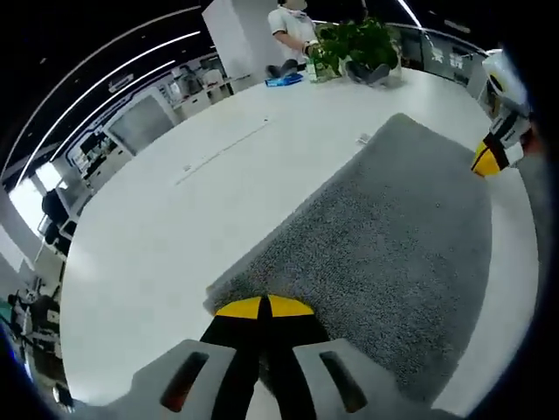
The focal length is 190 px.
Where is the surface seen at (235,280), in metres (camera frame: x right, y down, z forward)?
(-0.025, 0.046, 0.119)

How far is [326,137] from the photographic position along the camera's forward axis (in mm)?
258

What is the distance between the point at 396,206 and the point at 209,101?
8.881 ft

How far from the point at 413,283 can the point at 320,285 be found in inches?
2.50

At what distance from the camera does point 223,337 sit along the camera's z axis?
66 mm

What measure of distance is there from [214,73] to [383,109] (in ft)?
10.502

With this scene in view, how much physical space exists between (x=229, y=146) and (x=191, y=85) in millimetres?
3315

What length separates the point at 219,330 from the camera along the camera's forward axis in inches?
2.76

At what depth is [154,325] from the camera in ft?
0.416

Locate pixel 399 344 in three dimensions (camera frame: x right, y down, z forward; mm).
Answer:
(75, 76, 67)

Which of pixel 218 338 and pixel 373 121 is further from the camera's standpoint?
pixel 373 121

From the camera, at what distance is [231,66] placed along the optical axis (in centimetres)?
267.9

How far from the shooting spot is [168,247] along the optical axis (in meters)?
0.193

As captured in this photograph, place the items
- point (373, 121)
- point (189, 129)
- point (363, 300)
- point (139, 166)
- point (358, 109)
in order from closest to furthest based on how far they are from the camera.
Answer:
point (363, 300) → point (373, 121) → point (358, 109) → point (139, 166) → point (189, 129)

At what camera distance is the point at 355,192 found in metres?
0.137

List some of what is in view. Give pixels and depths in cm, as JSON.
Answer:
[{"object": "white table", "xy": [166, 219], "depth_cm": 23.3}, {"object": "grey towel", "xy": [384, 236], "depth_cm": 10.9}]

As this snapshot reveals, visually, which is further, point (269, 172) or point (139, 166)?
point (139, 166)

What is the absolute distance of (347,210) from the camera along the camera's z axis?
0.425 ft
